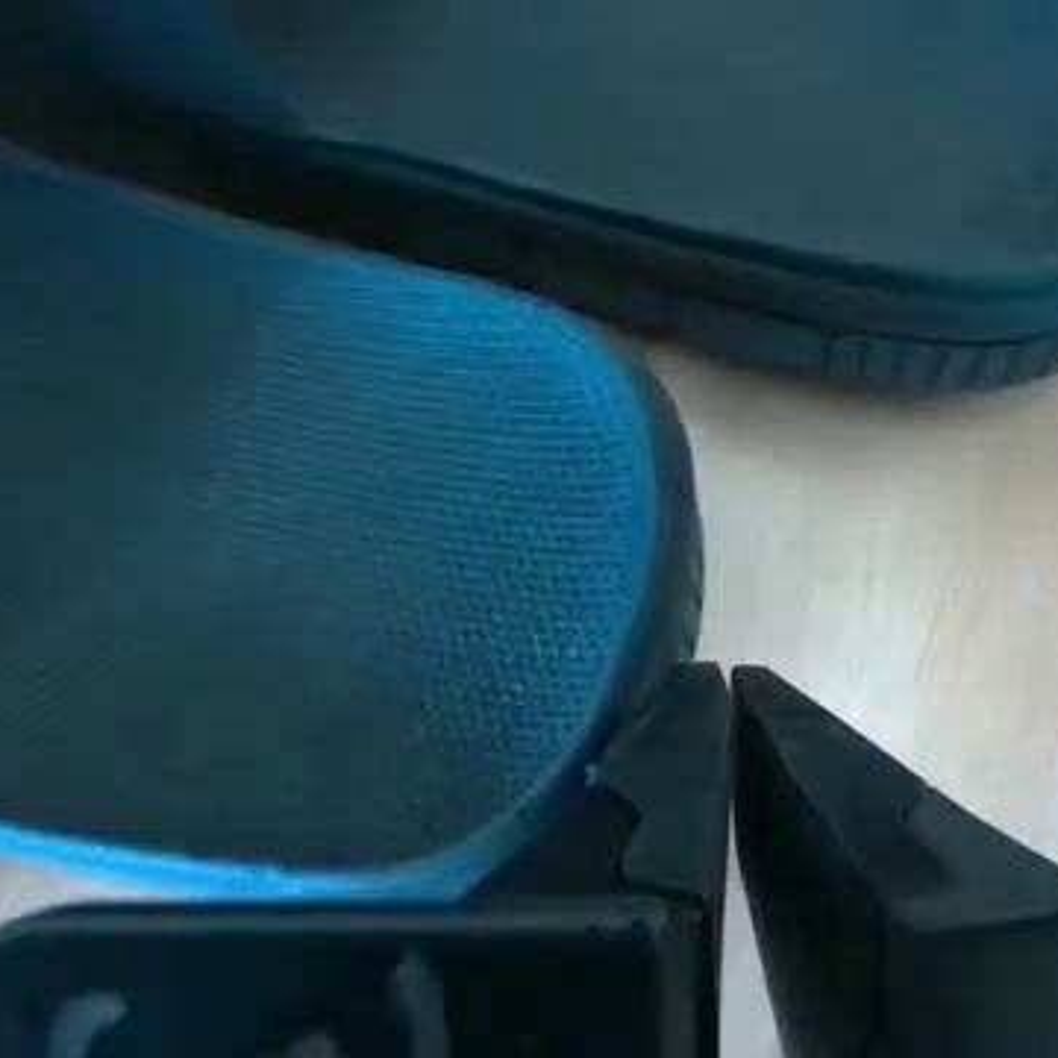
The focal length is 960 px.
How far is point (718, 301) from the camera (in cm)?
13.2
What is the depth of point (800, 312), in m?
0.129
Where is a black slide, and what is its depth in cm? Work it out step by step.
Location: (198, 577)
Opposite edges: (108, 873), (216, 224)
Size in pixels = √((216 - 108)² + (873 - 224)²) = 658 px
Actual size ≈ 8.1 cm
Depth = focal length · actual size / size in pixels = 960 · 8.1 / 658 = 11.8 cm
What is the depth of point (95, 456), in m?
0.115
